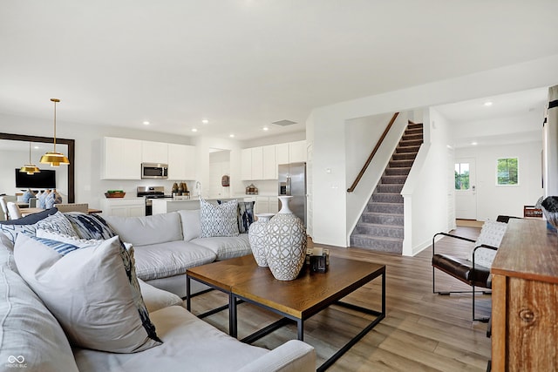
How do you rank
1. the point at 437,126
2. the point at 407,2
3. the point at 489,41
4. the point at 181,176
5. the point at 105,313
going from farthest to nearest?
the point at 181,176, the point at 437,126, the point at 489,41, the point at 407,2, the point at 105,313

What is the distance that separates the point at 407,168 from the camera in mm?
6238

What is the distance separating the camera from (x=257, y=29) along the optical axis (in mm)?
2637

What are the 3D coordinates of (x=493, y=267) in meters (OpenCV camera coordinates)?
(0.57, 0.22, 0.78)

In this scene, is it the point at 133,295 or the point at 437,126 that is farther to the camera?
the point at 437,126

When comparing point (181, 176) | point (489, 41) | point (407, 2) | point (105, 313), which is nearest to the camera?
point (105, 313)

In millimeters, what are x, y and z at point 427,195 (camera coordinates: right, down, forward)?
(2672, 172, 5305)

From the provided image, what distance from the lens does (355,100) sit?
4805mm

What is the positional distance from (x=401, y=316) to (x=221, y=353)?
1831 millimetres

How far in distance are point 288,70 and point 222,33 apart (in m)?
1.04

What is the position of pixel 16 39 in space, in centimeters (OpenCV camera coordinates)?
(-246, -137, 277)

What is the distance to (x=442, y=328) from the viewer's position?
2.23 metres

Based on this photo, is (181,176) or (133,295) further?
(181,176)

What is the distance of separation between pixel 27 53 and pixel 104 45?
2.90ft

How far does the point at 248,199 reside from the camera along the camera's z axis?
785 centimetres

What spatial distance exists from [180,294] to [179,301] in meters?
1.06

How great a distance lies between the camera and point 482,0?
7.40 feet

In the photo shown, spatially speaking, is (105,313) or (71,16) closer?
(105,313)

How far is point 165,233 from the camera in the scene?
3.29 m

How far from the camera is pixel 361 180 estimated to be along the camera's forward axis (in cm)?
557

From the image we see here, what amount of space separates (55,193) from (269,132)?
4758mm

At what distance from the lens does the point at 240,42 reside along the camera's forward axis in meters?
2.88

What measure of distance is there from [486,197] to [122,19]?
32.3 ft
